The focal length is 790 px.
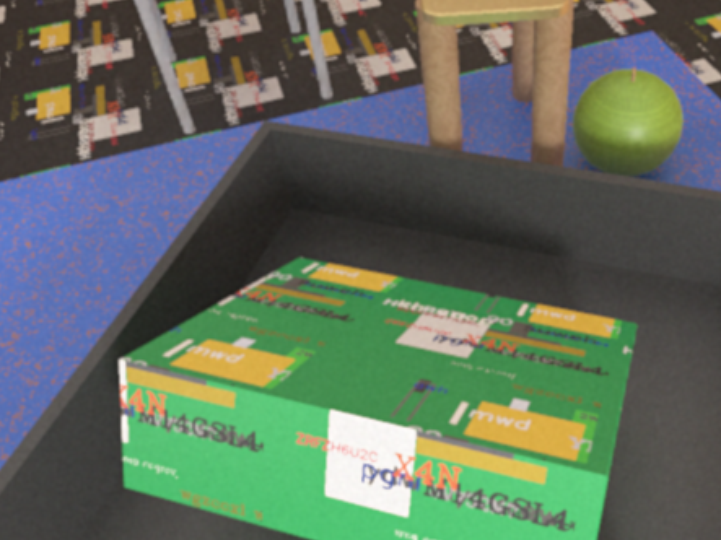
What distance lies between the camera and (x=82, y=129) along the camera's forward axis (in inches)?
88.67

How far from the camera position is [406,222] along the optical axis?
0.557 m

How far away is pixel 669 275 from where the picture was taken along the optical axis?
497 mm

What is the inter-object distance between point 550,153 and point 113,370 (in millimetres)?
301

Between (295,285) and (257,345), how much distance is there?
8.0 centimetres

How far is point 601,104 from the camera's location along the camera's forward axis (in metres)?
0.532

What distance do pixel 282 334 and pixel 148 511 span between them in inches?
5.63

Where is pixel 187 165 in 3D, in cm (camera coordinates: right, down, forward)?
(-13.5, -8.3, 65.0)

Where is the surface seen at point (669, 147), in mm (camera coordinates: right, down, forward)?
(219, -87, 534)

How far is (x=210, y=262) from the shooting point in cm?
50.3

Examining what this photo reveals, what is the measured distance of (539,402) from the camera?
12.58 inches

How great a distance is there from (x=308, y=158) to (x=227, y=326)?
0.200 metres

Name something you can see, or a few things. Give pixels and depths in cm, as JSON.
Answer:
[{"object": "box", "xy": [389, 423], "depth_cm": 29.9}]

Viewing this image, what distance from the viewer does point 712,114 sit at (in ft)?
1.999

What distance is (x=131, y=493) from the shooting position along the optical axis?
0.450m
